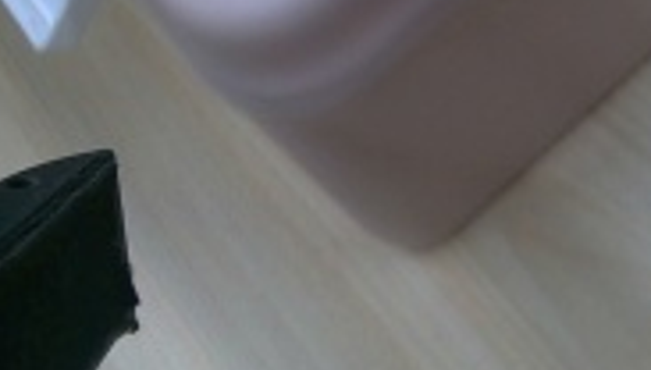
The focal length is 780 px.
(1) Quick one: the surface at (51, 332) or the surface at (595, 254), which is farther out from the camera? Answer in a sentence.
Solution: Depth comparison of the surface at (595, 254) and the surface at (51, 332): the farther is the surface at (595, 254).
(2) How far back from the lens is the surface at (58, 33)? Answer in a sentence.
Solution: The estimated depth of the surface at (58, 33) from the camera is 8.4 inches.
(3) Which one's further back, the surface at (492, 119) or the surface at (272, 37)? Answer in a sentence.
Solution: As for the surface at (492, 119) and the surface at (272, 37), the farther away is the surface at (492, 119).
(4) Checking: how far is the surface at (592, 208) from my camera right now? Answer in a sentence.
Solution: As far as I can tell, the surface at (592, 208) is 9.9 inches from the camera.
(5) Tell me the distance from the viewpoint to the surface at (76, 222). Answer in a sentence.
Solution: The range from the camera to the surface at (76, 222) is 3.2 inches.
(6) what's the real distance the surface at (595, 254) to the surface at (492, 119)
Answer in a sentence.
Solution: Taking depth into account, the surface at (595, 254) and the surface at (492, 119) are 2.6 inches apart.
